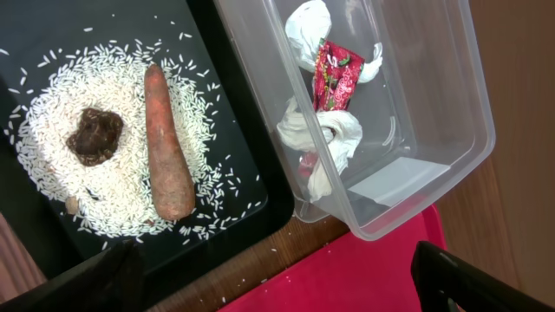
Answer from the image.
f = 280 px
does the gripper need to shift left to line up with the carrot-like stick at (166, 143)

yes

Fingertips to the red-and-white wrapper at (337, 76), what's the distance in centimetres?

22.4 centimeters

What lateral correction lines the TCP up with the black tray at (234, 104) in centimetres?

left: 4.0 centimeters

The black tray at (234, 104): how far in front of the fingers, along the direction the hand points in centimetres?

18.7 centimeters

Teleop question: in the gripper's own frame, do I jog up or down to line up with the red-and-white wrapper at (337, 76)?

up

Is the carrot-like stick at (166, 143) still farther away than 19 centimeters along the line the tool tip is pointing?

no

